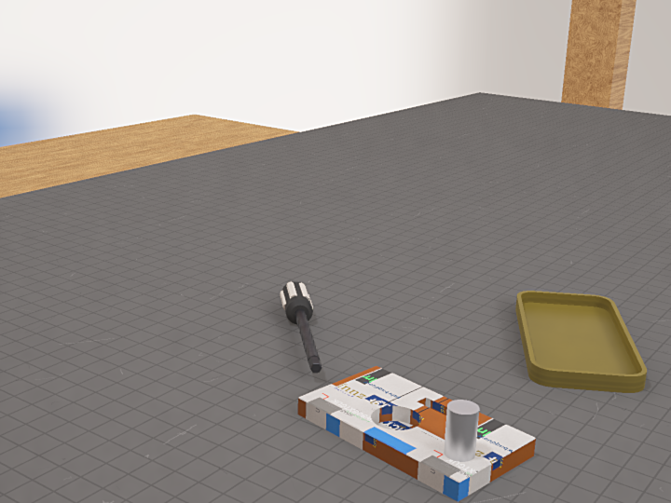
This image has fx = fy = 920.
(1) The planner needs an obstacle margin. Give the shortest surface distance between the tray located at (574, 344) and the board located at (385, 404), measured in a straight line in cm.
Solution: 7 centimetres
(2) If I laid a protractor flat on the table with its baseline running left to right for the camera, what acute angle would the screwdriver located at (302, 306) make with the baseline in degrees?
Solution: 81 degrees
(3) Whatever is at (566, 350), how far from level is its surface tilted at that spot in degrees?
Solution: 0 degrees
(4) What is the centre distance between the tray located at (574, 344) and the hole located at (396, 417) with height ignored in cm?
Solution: 18 centimetres
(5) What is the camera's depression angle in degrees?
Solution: 18 degrees
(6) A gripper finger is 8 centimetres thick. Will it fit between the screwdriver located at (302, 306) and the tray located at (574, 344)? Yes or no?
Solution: yes
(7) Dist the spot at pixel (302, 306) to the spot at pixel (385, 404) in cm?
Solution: 14 centimetres
